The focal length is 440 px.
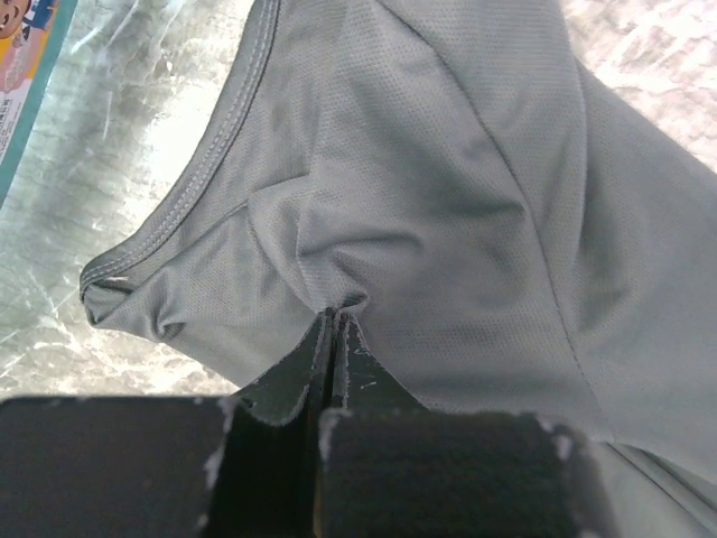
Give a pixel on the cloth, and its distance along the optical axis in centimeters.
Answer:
(448,202), 17.3 centimeters

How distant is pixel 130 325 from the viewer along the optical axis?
0.196 m

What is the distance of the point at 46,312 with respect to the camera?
218 mm

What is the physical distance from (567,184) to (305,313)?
0.119m

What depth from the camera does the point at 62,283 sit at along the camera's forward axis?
0.693 feet

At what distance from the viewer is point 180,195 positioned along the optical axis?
192mm

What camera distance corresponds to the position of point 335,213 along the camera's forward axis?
171 millimetres

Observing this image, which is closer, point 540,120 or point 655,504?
point 540,120

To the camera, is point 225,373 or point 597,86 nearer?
point 597,86

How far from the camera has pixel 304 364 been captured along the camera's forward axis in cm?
9.8

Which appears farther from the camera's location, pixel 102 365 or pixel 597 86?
pixel 102 365

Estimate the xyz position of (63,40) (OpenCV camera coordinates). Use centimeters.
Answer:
(-11.1, -8.7, 16.4)

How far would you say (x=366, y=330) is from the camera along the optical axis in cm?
18.4

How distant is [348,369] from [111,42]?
166mm

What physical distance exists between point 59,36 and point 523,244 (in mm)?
191

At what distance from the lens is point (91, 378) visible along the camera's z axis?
0.759ft

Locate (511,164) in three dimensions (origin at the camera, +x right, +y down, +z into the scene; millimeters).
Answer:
(59, -41, 168)

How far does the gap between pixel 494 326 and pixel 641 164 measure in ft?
0.279
